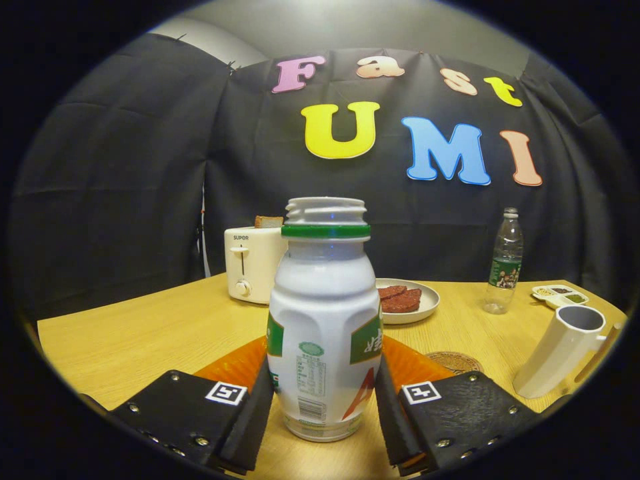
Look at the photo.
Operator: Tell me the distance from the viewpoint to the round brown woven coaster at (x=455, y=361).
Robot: about 16 cm
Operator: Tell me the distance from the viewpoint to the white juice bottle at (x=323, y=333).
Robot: about 8 cm
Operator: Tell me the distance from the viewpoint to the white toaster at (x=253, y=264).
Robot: about 36 cm
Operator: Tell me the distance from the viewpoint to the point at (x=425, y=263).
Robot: about 70 cm
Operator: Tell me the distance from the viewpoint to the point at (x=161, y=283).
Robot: about 65 cm
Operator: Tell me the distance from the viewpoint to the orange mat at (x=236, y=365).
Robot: about 9 cm
